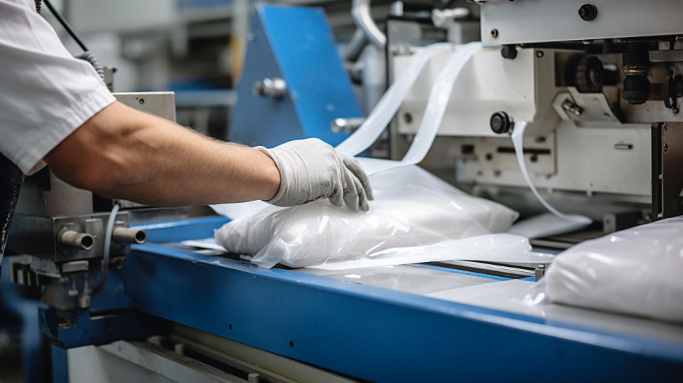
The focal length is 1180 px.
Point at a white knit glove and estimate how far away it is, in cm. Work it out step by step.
Position in the image: (319, 175)
Opposite edges: (256, 148), (371, 192)
Span in the image = √((371 − 256)² + (192 − 148)²) = 123 px
Real span ≈ 14.1 cm
Distance = focal length × real span ÷ span in the image = 1180 × 14.1 ÷ 123 = 135.3 cm
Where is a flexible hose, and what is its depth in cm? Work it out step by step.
Position in the image: (107, 247)
Opposite edges: (98, 290), (114, 204)
Span in the image = √((114 − 98)² + (290 − 204)²) = 87 px
Real span ≈ 10.9 cm
Distance = focal length × real span ÷ span in the image = 1180 × 10.9 ÷ 87 = 147.8 cm
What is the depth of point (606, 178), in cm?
154.7
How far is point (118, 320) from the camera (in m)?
1.535
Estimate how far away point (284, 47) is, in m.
1.794
